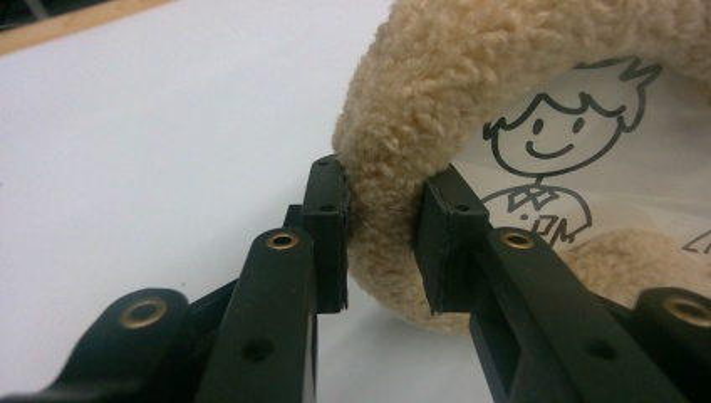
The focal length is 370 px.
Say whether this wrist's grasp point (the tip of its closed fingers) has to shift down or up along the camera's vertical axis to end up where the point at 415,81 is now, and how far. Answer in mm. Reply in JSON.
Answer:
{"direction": "up", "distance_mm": 24}

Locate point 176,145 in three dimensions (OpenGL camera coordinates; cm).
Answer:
(-10.1, 3.2, -20.6)

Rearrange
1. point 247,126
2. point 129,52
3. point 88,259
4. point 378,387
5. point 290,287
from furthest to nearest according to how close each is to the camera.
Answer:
point 129,52 > point 247,126 > point 88,259 > point 378,387 > point 290,287

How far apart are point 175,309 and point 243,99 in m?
0.195

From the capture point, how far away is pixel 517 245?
7.6 centimetres

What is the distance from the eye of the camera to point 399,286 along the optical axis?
112mm

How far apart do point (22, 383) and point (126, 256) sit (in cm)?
5.5

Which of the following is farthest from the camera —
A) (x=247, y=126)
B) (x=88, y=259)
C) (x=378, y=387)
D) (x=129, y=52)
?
(x=129, y=52)

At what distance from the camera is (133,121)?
0.214 meters

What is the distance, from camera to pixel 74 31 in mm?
265

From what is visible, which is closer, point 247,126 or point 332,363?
point 332,363

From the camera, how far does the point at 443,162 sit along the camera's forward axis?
0.313ft

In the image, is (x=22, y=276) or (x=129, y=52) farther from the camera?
(x=129, y=52)

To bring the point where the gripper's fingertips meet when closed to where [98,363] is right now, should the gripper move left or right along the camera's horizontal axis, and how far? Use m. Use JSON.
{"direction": "left", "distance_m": 0.041}

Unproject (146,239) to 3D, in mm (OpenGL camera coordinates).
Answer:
(-98, -17, -169)

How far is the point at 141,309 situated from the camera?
0.061 m

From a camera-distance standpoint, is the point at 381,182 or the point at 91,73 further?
the point at 91,73

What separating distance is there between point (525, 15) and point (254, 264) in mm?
78

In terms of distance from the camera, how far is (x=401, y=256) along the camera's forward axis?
0.348ft

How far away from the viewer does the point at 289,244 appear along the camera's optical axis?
0.076m

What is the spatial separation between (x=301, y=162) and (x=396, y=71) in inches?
4.87

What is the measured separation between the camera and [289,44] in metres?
0.275

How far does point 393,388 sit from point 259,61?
0.226m

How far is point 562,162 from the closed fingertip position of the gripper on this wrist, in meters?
0.062

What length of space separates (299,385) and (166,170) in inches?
7.06

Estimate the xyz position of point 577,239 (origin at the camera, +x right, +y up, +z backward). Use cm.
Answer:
(8.2, -1.4, -13.4)

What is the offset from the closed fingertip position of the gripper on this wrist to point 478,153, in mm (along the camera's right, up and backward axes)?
(33, 10, -2)
